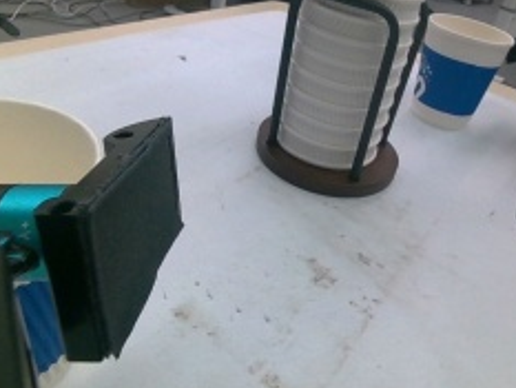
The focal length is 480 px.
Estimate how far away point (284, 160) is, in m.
0.331
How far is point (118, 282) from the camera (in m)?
0.076
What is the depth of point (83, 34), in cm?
47.7
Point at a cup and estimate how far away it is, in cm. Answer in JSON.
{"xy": [466, 47], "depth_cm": 41.6}
